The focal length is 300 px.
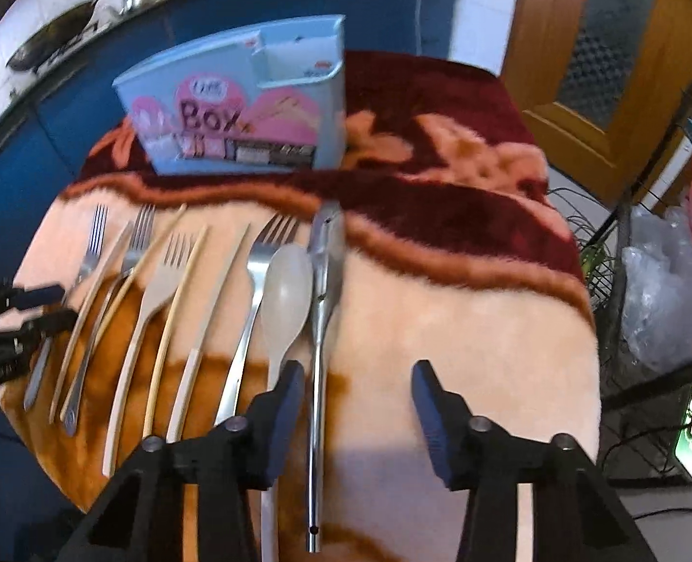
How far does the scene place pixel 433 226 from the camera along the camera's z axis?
7.06 inches

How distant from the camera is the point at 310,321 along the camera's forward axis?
0.488 feet

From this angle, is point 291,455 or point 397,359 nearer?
point 291,455

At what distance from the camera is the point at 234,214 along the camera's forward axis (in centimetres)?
19.4

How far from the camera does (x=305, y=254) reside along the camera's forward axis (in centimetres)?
15.9

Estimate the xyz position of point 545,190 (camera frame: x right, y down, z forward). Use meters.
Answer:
(0.179, -0.084, 0.217)

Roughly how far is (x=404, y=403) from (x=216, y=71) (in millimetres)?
225

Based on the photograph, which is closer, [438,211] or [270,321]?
[270,321]

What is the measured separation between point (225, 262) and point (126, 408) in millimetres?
112

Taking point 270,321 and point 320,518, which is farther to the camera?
point 270,321

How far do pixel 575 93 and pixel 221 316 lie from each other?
1413mm

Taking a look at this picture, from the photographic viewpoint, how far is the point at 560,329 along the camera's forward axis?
0.460 ft

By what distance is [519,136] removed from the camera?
235 mm

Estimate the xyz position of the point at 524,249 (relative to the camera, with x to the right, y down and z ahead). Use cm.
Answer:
(11.5, -2.2, 16.8)

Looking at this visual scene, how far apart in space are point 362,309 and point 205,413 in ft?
0.326

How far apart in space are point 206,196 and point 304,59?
13.2cm

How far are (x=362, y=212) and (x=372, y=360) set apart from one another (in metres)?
0.095

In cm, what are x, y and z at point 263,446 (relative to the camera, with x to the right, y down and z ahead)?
(-2.3, 4.6, 7.2)

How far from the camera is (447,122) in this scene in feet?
0.800

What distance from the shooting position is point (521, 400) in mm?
124

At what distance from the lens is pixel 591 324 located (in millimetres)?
139

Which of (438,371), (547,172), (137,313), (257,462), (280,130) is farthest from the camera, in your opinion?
(547,172)

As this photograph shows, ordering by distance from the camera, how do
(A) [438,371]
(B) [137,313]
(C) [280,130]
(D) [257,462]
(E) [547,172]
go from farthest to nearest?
(E) [547,172], (C) [280,130], (B) [137,313], (A) [438,371], (D) [257,462]
